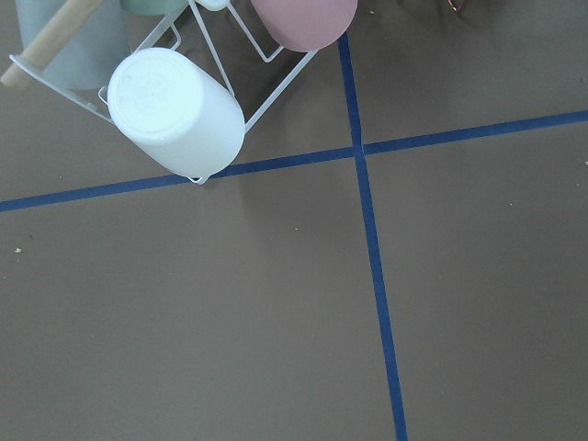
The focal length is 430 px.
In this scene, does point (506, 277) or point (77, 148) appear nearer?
point (506, 277)

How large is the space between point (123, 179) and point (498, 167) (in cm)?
35.0

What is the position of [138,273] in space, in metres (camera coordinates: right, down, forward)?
(-0.150, 0.048, 0.410)

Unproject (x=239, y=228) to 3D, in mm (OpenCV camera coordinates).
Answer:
(-52, 5, 403)

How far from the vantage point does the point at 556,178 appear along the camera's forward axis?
0.38 metres

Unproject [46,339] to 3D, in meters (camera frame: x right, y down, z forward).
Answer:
(-0.242, 0.114, 0.416)

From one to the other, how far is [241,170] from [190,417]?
237 millimetres

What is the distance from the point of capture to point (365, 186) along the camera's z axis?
1.292 feet

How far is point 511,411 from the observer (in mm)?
376

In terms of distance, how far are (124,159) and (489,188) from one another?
34.3 centimetres

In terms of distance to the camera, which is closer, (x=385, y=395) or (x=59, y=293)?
(x=385, y=395)

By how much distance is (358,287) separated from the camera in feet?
1.28

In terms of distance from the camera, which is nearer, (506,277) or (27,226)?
(506,277)

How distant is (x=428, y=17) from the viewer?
15.51 inches

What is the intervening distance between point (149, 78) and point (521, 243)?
13.05 inches

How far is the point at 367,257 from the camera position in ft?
1.28

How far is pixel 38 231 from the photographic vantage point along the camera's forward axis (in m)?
0.42

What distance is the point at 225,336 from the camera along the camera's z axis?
0.40 m

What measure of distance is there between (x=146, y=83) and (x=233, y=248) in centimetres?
19.3

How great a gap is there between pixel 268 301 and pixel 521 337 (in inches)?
8.95

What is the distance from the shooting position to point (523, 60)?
0.39 metres
